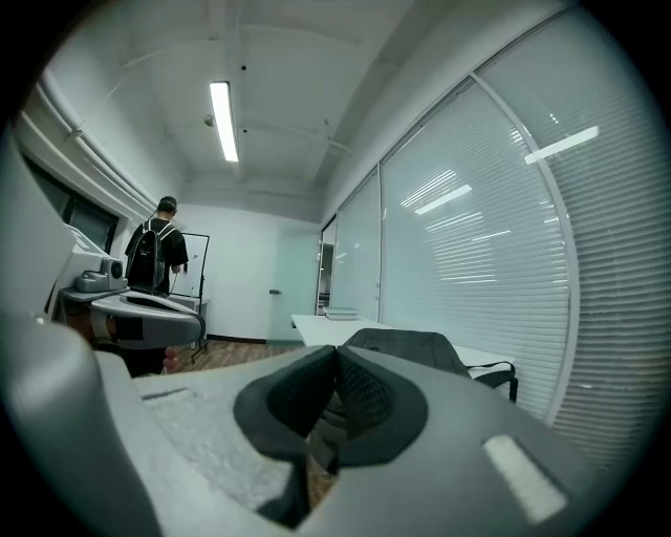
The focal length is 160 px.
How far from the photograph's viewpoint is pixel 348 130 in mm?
2025

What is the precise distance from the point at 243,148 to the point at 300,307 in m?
3.25

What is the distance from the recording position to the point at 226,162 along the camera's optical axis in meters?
2.48

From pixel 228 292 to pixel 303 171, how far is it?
113.69 inches

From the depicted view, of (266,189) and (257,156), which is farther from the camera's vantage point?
(266,189)

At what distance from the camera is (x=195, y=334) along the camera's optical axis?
10.4 centimetres

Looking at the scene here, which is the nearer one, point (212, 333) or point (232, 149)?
point (232, 149)

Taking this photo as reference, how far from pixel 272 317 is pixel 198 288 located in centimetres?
139.5

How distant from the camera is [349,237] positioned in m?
1.92

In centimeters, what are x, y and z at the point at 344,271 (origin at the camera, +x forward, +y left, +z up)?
(193.6, -9.7, -0.5)

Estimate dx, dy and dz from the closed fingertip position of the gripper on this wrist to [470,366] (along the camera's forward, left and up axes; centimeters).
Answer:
(23.4, -40.3, -23.1)

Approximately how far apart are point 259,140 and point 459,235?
3.26 metres

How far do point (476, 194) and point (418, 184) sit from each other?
1.454 ft

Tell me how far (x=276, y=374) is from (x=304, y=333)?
749 mm

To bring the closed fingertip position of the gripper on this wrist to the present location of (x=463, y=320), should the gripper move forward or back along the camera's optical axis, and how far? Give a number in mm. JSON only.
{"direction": "forward", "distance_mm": 476}

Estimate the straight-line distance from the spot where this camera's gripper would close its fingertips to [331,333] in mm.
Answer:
724

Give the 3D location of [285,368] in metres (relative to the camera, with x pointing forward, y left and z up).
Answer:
(0.067, 0.024, -0.047)

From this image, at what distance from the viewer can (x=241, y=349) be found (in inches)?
91.44

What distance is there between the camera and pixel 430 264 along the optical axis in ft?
2.65

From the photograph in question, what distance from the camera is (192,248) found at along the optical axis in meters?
1.89

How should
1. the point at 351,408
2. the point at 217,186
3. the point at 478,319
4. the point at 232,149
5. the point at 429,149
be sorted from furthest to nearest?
the point at 217,186 → the point at 232,149 → the point at 429,149 → the point at 478,319 → the point at 351,408

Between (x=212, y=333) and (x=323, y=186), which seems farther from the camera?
(x=323, y=186)

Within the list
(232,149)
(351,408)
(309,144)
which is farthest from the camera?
(309,144)

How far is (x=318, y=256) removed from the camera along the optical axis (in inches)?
127.34

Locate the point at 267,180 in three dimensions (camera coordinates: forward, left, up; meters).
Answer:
(3.079, 1.526, 1.999)

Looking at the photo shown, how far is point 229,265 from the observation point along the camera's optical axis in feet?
8.86

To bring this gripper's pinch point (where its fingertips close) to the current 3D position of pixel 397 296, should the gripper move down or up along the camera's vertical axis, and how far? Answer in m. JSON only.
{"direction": "down", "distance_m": 0.121}
